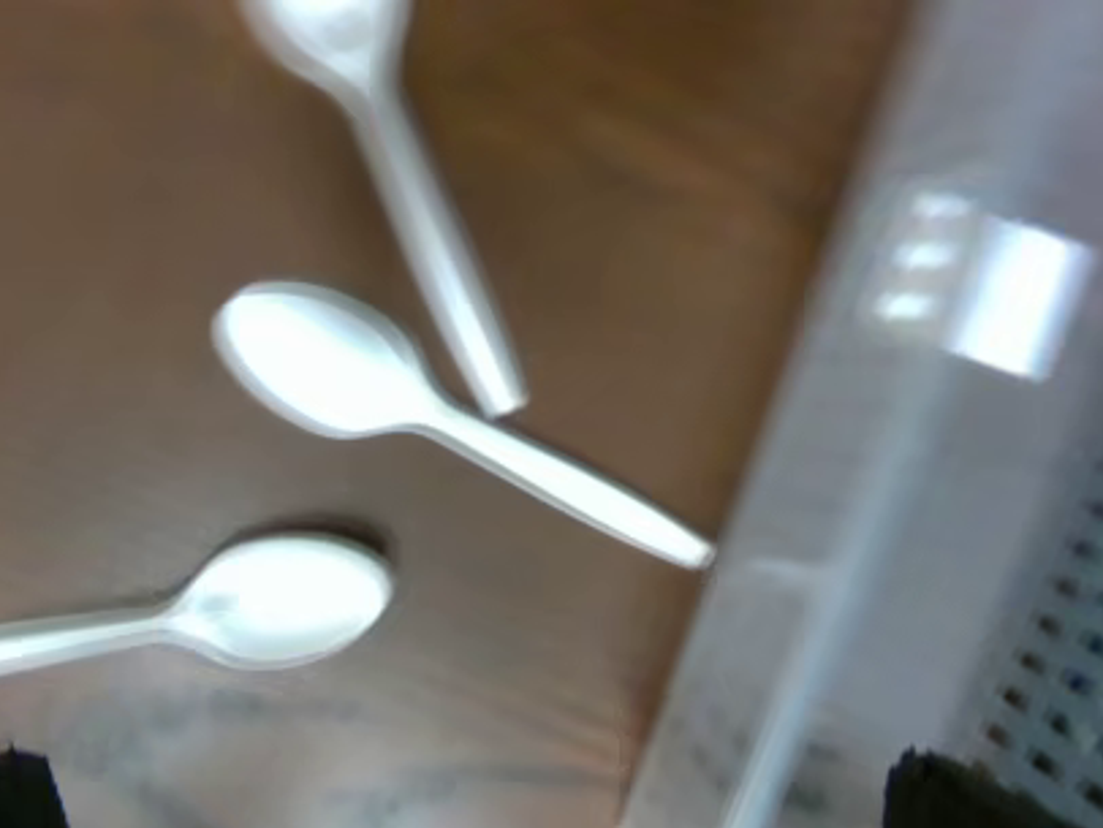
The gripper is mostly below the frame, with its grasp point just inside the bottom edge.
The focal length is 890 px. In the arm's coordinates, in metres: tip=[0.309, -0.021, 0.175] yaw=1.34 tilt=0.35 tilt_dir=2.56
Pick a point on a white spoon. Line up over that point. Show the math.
White spoon: at (332, 50)
Spot straight below the gripper: (385, 521)
Offset right in the image ≈ -0.015 m
Offset up in the image ≈ 0.139 m
Image right, in the arm's axes = (cos(yaw), sin(yaw)) = (cos(1.34), sin(1.34)) = (0.229, 0.973)
Image up, in the arm's axes = (-sin(yaw), cos(yaw)) = (-0.973, 0.229)
Move = offset right * image right + offset up * image up = -0.015 * (0.229, 0.973) + 0.139 * (-0.973, 0.229) = (-0.139, 0.017) m
Goal = tip + move = (0.309, -0.021) + (-0.139, 0.017) = (0.170, -0.004) m
Distance to move = sqrt((-0.139)^2 + 0.017^2) = 0.140 m
Lined up already (within 0.02 m)? 0.140 >= 0.02, so no
